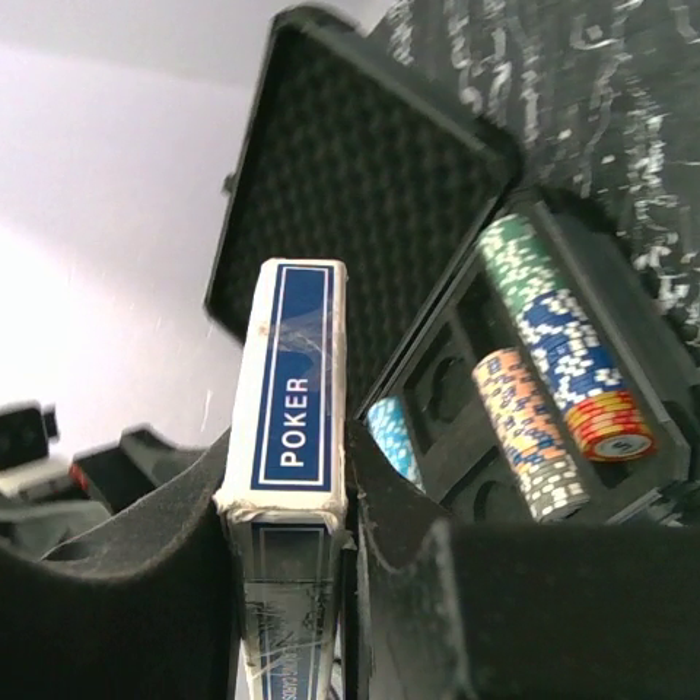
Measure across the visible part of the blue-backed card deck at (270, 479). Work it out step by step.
Physical span ~ 1.8 cm
Edges: (225, 479), (341, 479)
Span in the image = 341 - 225 = 116 px
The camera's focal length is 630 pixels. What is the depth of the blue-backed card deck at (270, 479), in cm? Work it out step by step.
Distance = focal length * physical span / span in the image = 630 * 1.8 / 116 = 9.8 cm
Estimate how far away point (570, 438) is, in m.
0.350
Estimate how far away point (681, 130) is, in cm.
35.0
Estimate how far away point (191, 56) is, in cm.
85.0
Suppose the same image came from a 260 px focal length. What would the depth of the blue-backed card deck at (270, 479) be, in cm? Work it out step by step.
Distance = focal length * physical span / span in the image = 260 * 1.8 / 116 = 4.0 cm
